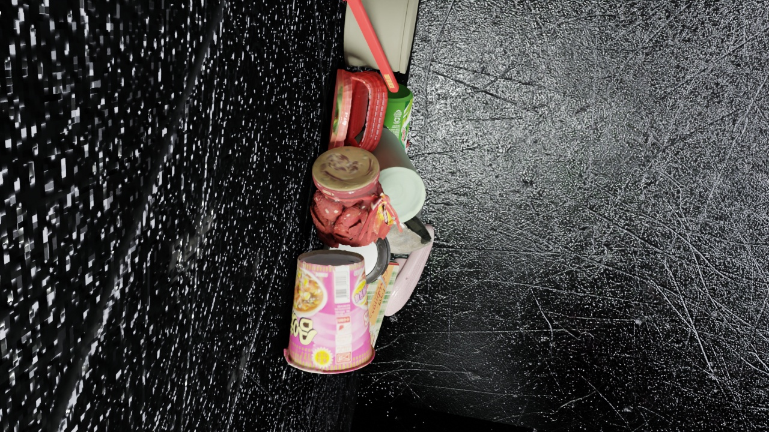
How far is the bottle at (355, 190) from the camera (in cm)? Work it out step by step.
Edges: (355, 146), (355, 247)
True size across the line of sight: about 10.9 cm
Size in pixels = 247 - 146 = 101 px
Focal length: about 550 px
Depth = focal length * true size / size in pixels = 550 * 10.9 / 101 = 59.4 cm
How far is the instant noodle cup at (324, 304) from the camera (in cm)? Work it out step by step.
Edges: (329, 250), (329, 372)
True size across the line of sight: about 12.9 cm
Size in pixels = 372 - 250 = 122 px
Depth = focal length * true size / size in pixels = 550 * 12.9 / 122 = 58.2 cm
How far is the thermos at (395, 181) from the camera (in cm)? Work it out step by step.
Edges: (379, 139), (419, 212)
True size across the line of sight: about 11.5 cm
Size in pixels = sqrt((419 - 379)^2 + (212 - 139)^2) = 83 px
Depth = focal length * true size / size in pixels = 550 * 11.5 / 83 = 76.2 cm
